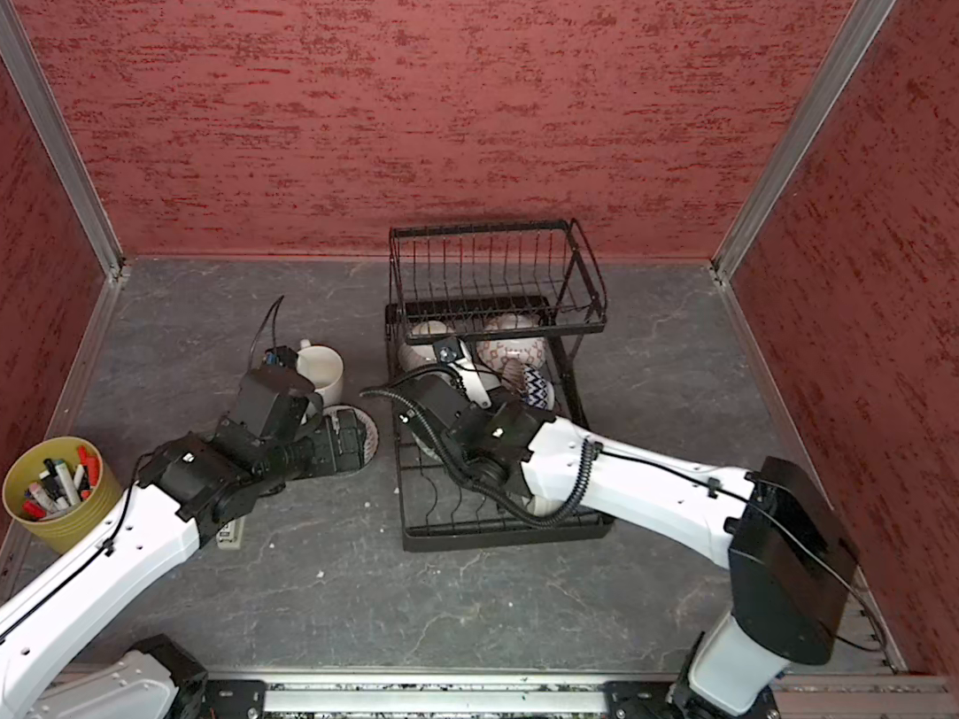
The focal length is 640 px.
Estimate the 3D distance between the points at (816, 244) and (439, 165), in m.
0.619
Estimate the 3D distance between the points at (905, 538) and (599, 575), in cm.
40.0
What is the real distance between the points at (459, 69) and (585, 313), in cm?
40.8
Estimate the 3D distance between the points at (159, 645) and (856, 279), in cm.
103.6
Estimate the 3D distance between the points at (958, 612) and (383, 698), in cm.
69.0
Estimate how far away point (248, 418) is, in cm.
58.1
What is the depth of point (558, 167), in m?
1.106
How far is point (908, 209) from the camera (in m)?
0.839
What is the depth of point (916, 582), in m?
0.822
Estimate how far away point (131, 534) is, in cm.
48.9
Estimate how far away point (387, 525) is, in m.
0.904
